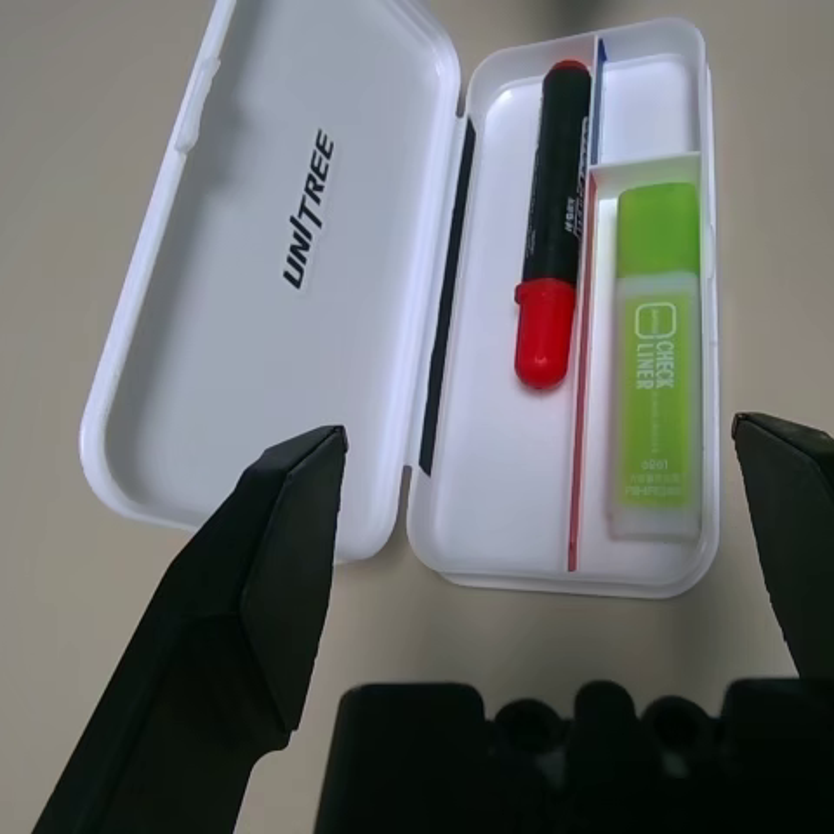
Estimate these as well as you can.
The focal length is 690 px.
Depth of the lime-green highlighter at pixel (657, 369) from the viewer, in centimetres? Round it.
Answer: About 20 centimetres.
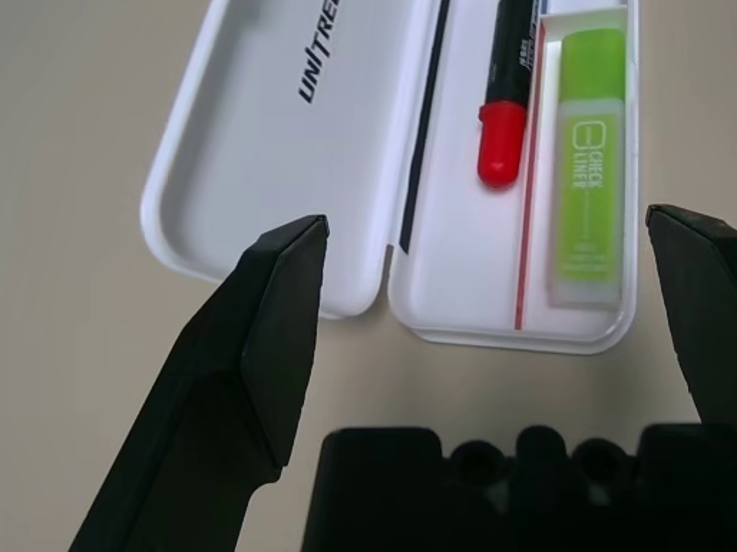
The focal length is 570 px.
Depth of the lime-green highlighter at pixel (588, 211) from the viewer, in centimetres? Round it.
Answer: About 20 centimetres.
